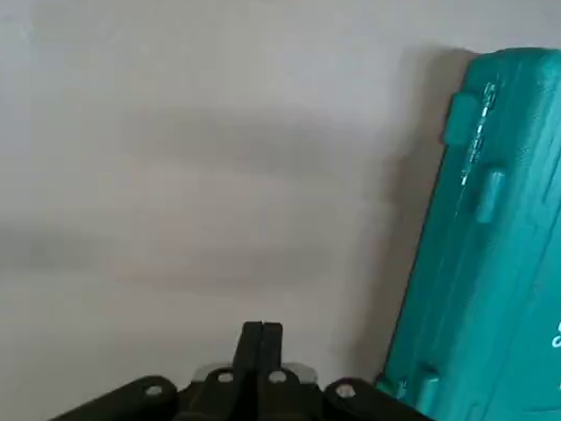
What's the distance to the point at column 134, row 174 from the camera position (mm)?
249 mm
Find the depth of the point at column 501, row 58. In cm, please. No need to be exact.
26 cm
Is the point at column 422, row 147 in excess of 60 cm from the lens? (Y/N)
N
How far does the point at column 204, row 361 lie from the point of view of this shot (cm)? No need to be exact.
30 cm
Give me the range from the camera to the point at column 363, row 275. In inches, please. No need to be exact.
13 in
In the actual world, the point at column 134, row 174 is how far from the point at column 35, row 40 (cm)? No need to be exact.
8 cm
